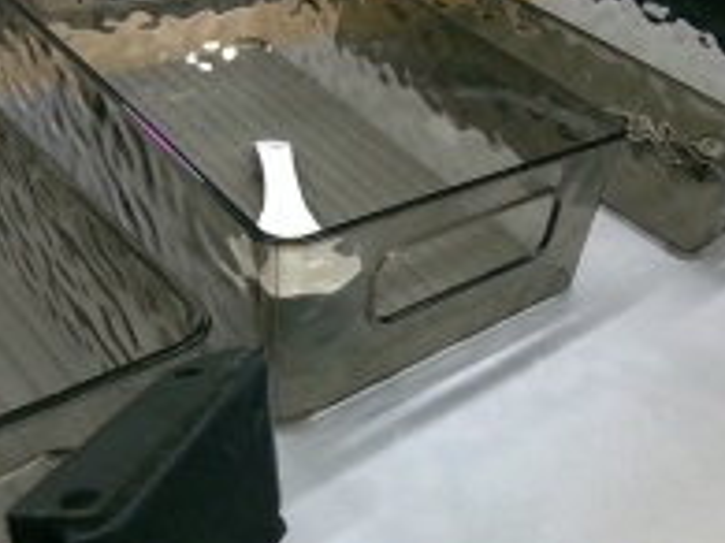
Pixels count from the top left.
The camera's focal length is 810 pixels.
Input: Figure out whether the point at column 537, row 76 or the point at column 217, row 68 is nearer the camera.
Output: the point at column 537, row 76
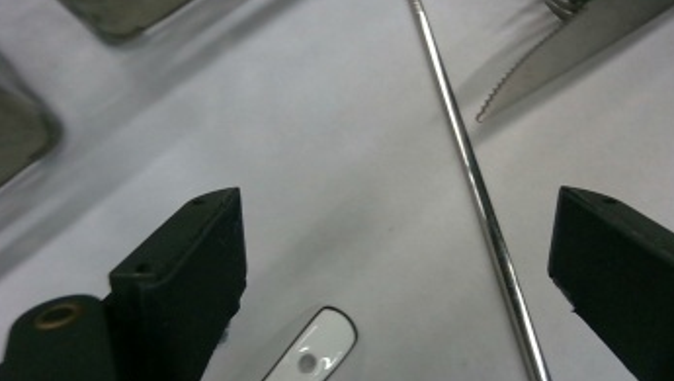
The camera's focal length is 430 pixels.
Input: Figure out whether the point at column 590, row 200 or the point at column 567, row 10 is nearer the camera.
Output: the point at column 590, row 200
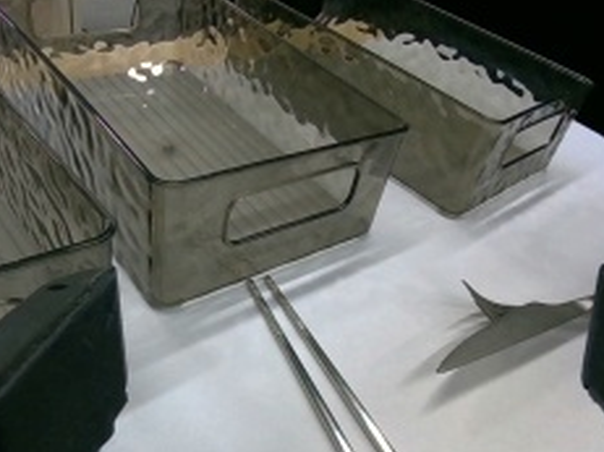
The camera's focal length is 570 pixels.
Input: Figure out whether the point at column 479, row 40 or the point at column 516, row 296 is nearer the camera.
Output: the point at column 516, row 296
